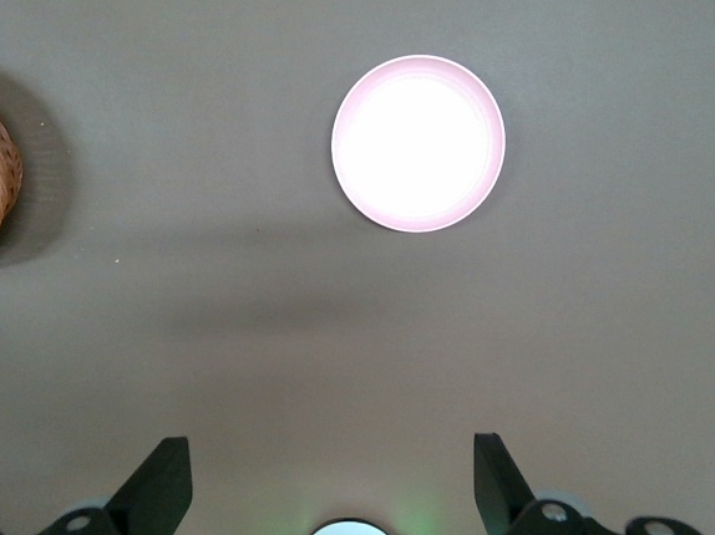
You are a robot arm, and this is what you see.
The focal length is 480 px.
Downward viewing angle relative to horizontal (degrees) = 76
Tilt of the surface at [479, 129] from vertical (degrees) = 80
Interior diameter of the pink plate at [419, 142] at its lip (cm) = 18
